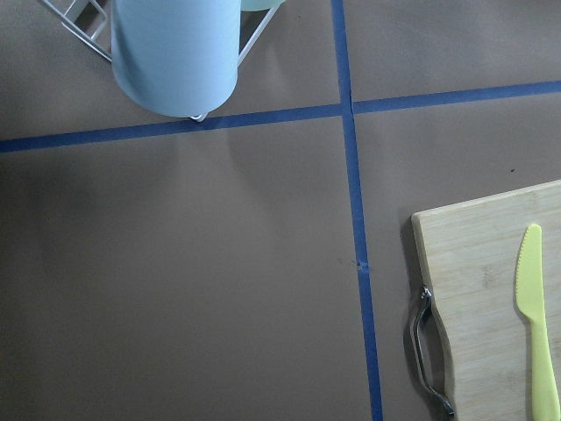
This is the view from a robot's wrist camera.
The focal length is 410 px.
Distance of the surface at (510, 132) from the lens, in centimeters? Digits only.
34.9
From the camera, how far is the surface at (14, 68), in centimeters? Digits only.
33.5
If you stretched a string from the surface at (510, 132) straight to the surface at (362, 341), how long would it be, in centimeters? Digits only.
22.1
i need the depth for the surface at (513, 45)
[centimeters] Digits only.
34.5
Does the camera see the surface at (362, 341) at a greater distance than the surface at (166, 109)?
Yes
Looking at this photo, what's the depth of the surface at (329, 288), in centimeters? Digits only.
35.1
